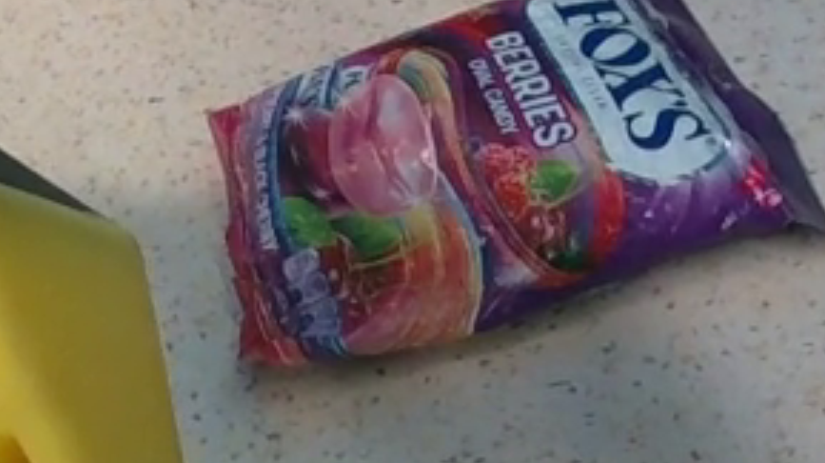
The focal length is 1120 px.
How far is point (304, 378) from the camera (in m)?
0.321
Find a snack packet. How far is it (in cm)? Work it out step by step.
Pixel: (481, 167)
Opposite edges: (229, 228), (751, 92)
Size in the image = √((751 - 229)² + (228 - 92)²) = 539 px
Actual size ≈ 15.9 cm
Depth = focal length × actual size / size in the image = 1120 × 15.9 / 539 = 33.0 cm
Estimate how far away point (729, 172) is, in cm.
28.7
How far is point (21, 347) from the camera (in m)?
0.086
